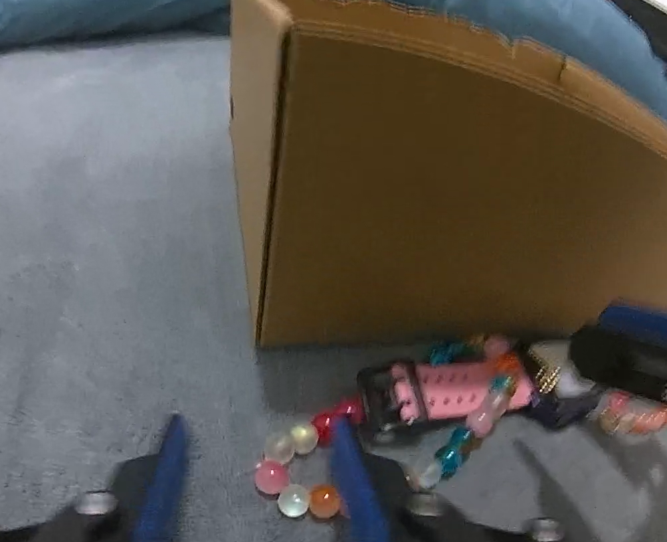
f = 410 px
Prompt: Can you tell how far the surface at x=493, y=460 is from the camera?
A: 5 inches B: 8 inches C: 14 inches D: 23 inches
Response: A

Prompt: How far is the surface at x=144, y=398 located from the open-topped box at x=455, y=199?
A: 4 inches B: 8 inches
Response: A

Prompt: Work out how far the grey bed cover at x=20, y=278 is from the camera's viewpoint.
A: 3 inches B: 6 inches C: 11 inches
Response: B

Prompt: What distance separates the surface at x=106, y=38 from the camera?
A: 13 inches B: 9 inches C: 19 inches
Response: C

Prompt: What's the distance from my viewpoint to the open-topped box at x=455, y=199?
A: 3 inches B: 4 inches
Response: B

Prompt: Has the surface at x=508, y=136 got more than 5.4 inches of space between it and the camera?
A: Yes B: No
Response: B

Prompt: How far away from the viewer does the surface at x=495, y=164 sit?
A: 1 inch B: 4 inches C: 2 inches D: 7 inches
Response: B

